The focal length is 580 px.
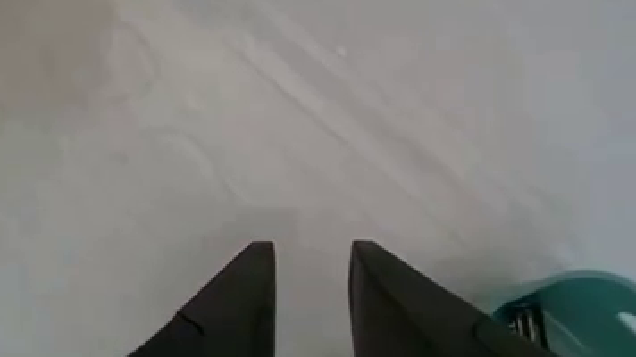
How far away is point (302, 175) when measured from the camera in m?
0.243

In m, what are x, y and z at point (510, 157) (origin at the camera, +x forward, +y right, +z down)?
(0.252, 0.080, -0.009)

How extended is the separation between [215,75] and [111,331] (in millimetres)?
114

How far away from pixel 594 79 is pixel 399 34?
3.37 inches

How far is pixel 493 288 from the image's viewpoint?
0.246 m

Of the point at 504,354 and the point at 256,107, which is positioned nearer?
the point at 504,354

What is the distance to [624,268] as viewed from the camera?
0.823 feet

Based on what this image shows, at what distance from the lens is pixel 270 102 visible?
24.5 centimetres

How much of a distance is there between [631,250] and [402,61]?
0.404 feet

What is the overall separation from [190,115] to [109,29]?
2.04 inches

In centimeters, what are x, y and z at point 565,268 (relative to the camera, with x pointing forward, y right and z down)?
(24.9, 10.1, 3.7)

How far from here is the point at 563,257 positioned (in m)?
0.249

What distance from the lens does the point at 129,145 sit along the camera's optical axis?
23.8cm

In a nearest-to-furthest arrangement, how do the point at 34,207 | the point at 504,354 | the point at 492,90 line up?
the point at 504,354
the point at 34,207
the point at 492,90

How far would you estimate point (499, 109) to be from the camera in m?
0.254

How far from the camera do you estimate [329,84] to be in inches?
9.78

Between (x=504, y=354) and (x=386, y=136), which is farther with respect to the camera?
(x=386, y=136)

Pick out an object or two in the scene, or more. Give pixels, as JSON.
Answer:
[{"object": "battery", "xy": [518, 323]}]
